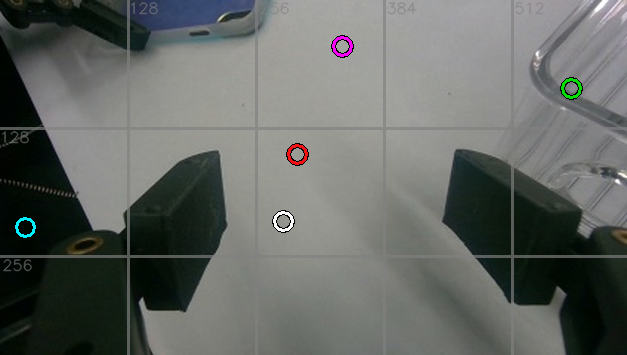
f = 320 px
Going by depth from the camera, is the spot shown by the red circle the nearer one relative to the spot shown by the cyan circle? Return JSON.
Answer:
{"answer": true}
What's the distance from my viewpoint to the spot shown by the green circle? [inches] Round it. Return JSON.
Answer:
{"answer_in": 6}
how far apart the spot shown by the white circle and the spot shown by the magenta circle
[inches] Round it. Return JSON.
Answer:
{"answer_in": 4}
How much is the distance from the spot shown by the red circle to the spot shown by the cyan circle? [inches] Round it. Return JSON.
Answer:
{"answer_in": 7}
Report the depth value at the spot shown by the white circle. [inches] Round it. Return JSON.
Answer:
{"answer_in": 6}
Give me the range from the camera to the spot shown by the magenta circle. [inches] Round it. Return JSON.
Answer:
{"answer_in": 7}
